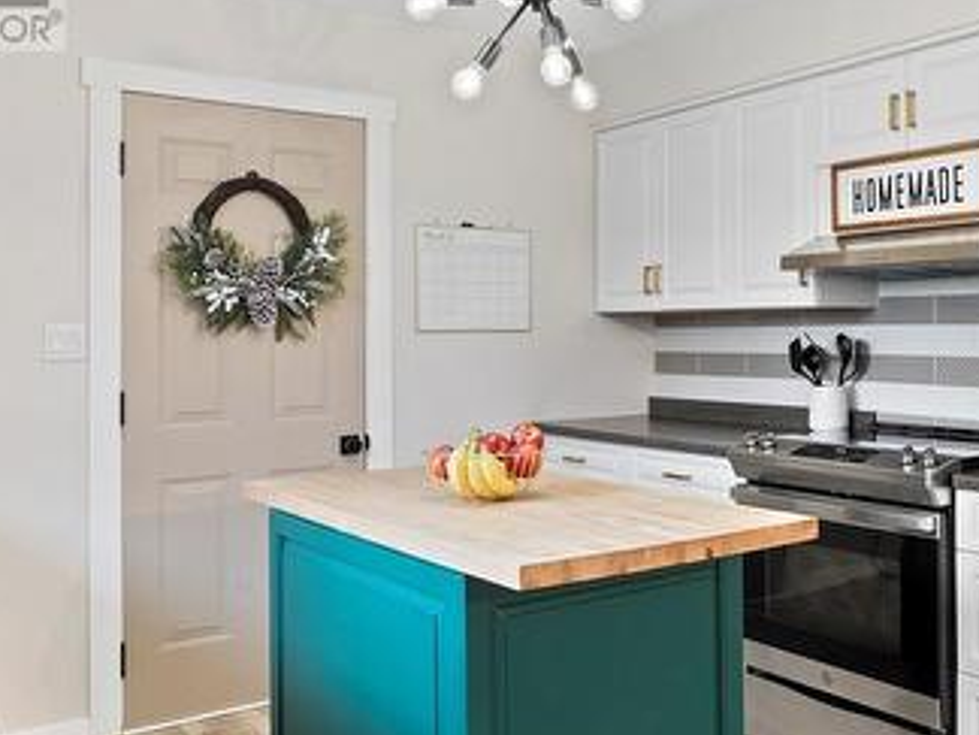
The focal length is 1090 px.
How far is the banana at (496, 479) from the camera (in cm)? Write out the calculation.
Opposite edges: (493, 454), (493, 500)
Real span ≈ 9.7 cm
Apparent span = 500 - 454 = 46 px
Distance = focal length * real span / apparent span = 1090 * 9.7 / 46 = 229.8 cm
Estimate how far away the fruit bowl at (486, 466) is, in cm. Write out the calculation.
Opposite edges: (428, 473), (545, 451)
Real span ≈ 24.9 cm
Apparent span = sqrt((545 - 428)^2 + (473 - 451)^2) = 119 px
Distance = focal length * real span / apparent span = 1090 * 24.9 / 119 = 228.1 cm
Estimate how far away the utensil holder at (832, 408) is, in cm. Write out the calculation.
Opposite edges: (831, 385), (831, 437)
Real span ≈ 18.3 cm
Apparent span = 437 - 385 = 52 px
Distance = focal length * real span / apparent span = 1090 * 18.3 / 52 = 383.6 cm
